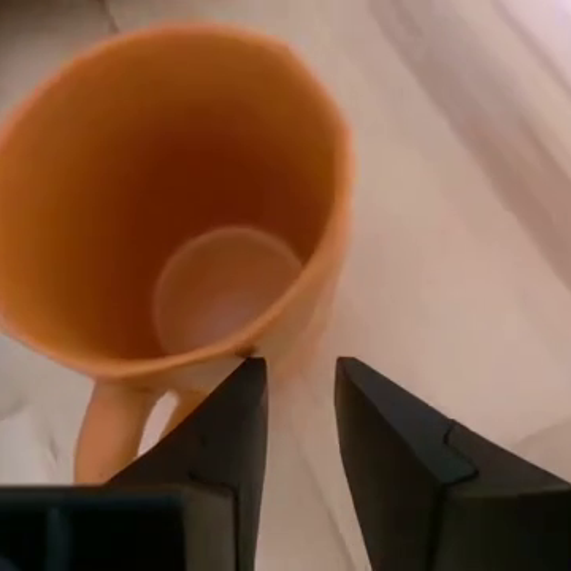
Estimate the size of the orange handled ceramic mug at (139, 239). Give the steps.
Real span: about 8.6 cm
Edge pixels: (1, 323), (340, 118)
Apparent span = sqrt((340 - 1)^2 + (323 - 118)^2) = 396 px
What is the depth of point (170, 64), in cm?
13.3
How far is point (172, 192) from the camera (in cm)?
17.2
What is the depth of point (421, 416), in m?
0.08
